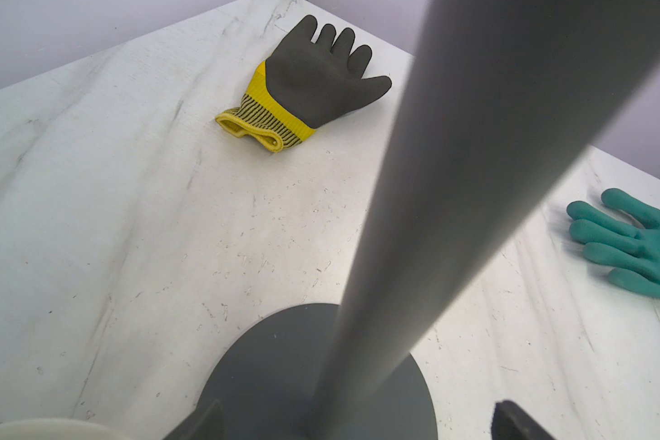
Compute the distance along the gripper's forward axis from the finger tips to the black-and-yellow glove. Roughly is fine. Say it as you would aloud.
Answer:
twenty-nine centimetres
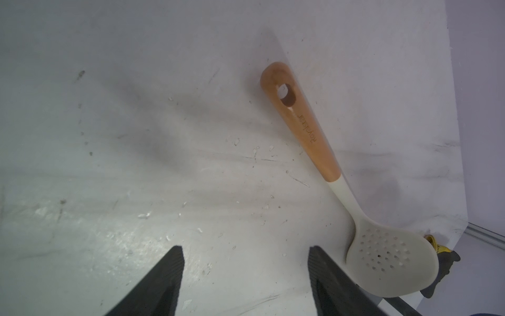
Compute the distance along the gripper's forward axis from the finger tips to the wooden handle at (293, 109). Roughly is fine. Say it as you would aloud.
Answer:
seven centimetres
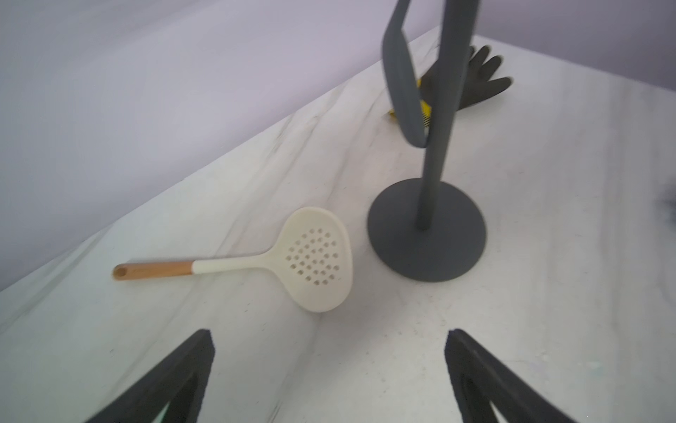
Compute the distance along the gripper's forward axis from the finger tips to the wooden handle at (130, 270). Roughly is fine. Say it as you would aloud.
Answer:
nineteen centimetres
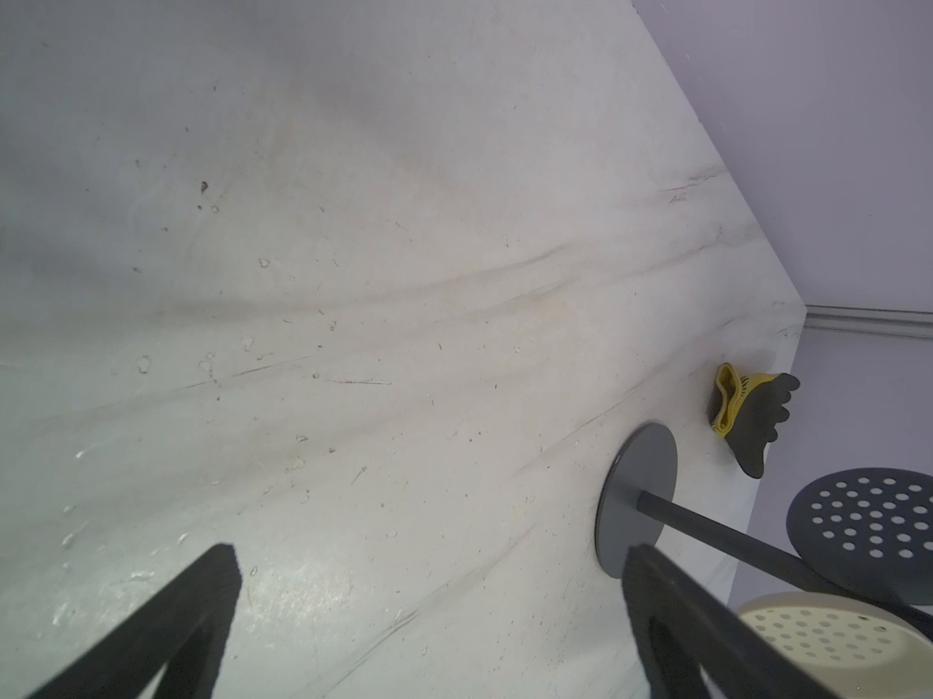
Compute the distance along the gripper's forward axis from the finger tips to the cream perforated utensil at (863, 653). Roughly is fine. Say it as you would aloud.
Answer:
eight centimetres
